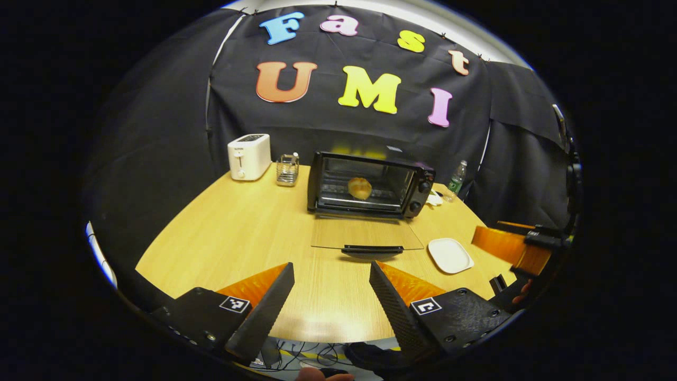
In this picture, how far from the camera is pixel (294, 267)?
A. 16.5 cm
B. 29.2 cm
B. 29.2 cm
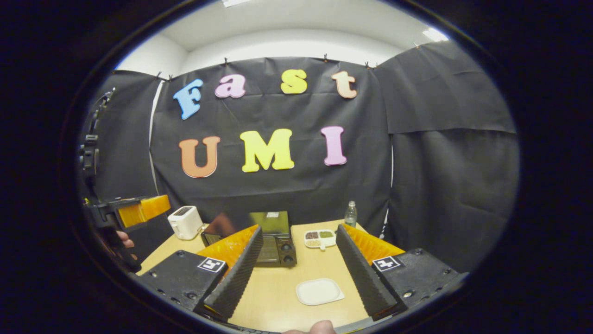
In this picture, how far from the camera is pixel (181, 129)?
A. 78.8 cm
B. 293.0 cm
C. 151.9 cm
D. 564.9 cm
A. 78.8 cm
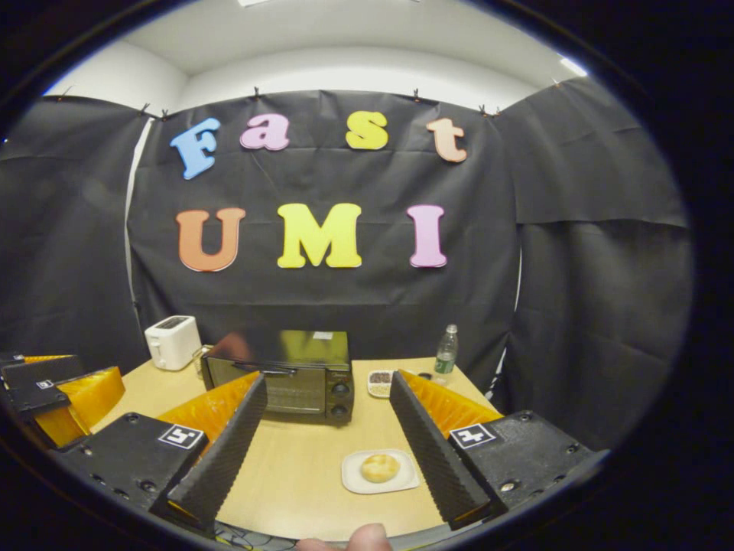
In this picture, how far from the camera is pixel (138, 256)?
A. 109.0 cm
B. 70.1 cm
B. 70.1 cm
